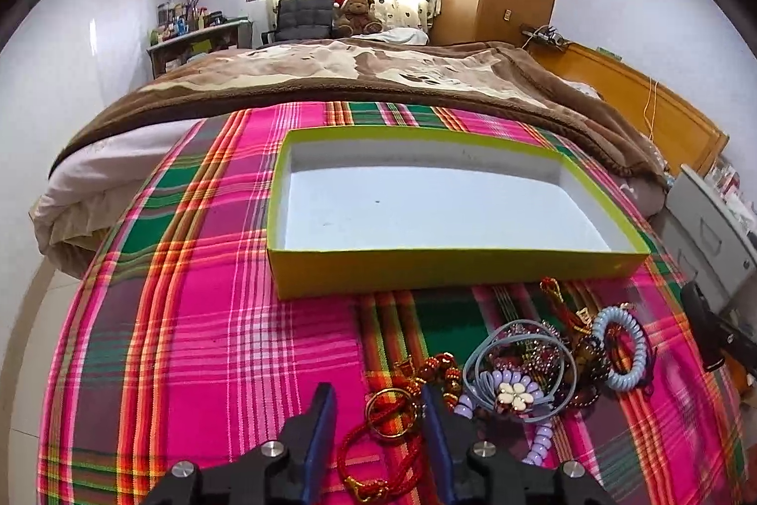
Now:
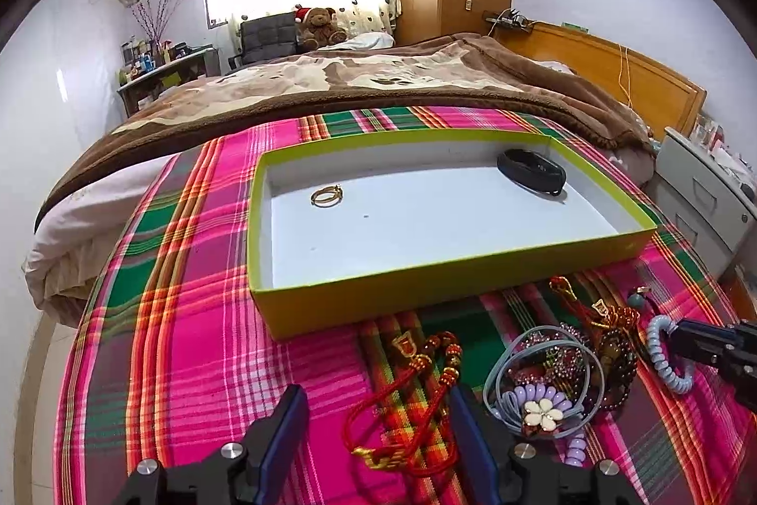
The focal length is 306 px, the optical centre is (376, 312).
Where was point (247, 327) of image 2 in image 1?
[256, 284]
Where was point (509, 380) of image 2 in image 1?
[489, 363]
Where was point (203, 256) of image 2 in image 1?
[221, 217]
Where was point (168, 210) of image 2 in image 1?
[189, 171]
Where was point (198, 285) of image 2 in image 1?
[213, 242]
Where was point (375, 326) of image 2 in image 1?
[373, 298]
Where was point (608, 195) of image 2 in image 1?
[608, 216]
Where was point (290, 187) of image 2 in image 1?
[311, 165]
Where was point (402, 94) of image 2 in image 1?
[428, 93]
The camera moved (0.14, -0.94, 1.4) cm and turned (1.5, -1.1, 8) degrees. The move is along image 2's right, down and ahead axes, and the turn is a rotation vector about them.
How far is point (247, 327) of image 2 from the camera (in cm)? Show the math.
Match in image 1: (256, 284)
Lens distortion: too large to triangulate
Estimated depth ≈ 14.3 cm
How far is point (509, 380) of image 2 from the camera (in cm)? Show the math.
Match in image 1: (489, 363)
Lens distortion: too large to triangulate
Estimated depth ≈ 12.4 cm
